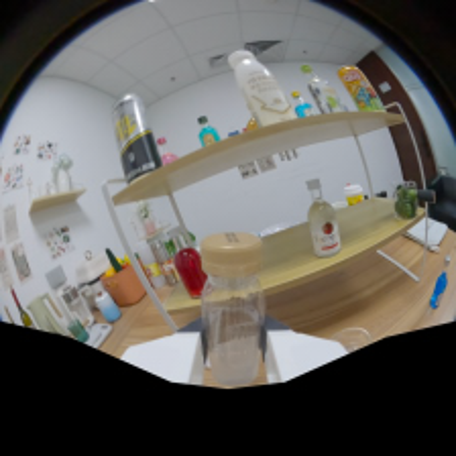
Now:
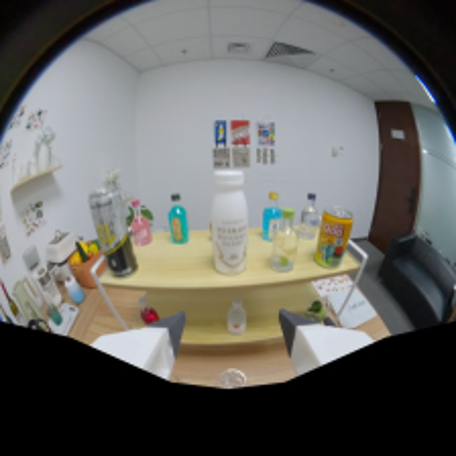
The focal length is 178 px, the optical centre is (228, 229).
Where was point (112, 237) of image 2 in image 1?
[133, 125]
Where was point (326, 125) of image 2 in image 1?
hidden
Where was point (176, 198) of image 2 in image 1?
[203, 118]
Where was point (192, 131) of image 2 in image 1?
hidden
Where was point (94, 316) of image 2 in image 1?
[130, 330]
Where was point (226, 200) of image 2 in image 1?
[246, 61]
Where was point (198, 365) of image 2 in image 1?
hidden
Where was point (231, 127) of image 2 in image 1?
hidden
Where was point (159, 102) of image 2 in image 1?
[170, 133]
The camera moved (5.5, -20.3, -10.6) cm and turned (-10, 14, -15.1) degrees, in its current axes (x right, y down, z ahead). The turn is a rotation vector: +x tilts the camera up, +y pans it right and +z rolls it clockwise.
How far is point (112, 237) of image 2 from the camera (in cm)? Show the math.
In image 1: (133, 125)
Lens distortion: too large to triangulate
Depth ≈ 22.3 cm
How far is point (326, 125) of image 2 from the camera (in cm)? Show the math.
In image 1: hidden, so can't triangulate
Depth ≈ 172.9 cm
